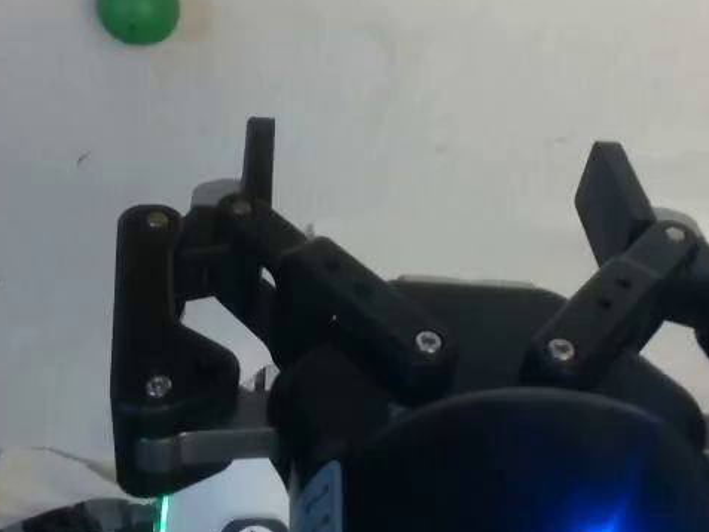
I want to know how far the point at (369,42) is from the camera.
20.8in

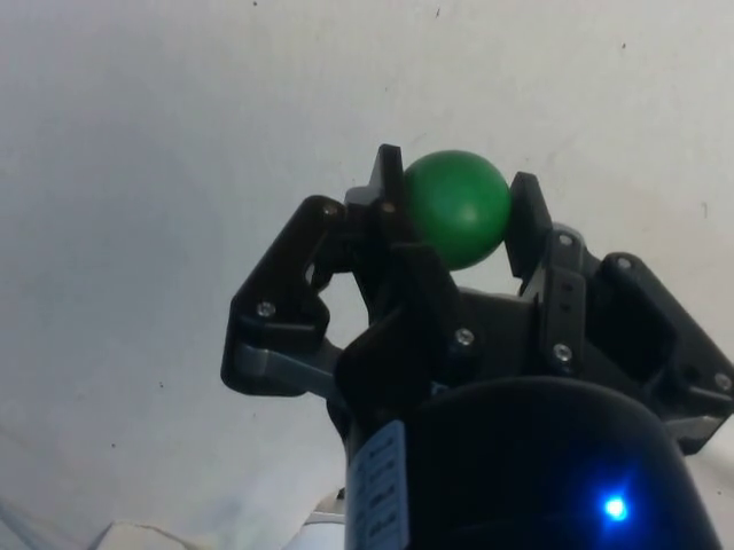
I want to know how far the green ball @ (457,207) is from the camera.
7.9in

